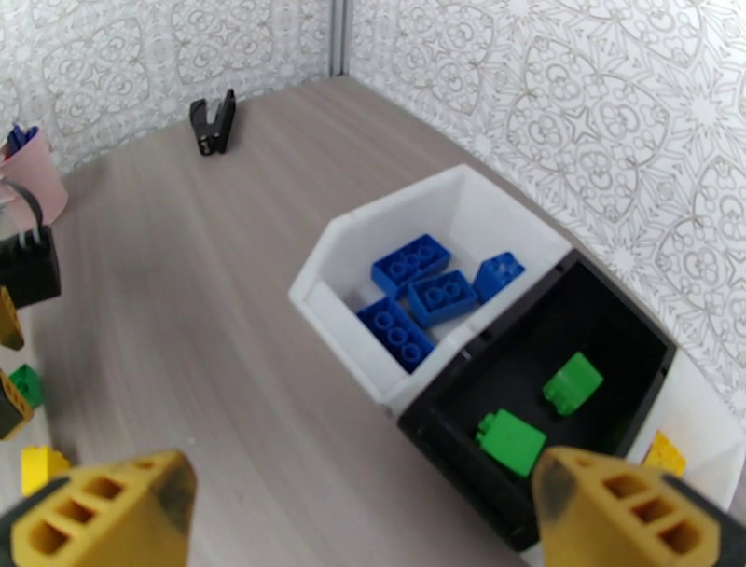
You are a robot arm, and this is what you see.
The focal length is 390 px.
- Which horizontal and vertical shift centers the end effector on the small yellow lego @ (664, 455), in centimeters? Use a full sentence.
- In the plane perpendicular to the gripper's axis, the tool must move to align with the small yellow lego @ (664, 455) by 24.6 cm right and 14.4 cm down.
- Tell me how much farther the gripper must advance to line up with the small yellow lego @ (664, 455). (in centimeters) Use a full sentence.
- Ignoring sideways offset, the small yellow lego @ (664, 455) is ahead of the fingertips along the approach axis by 7.6 cm.
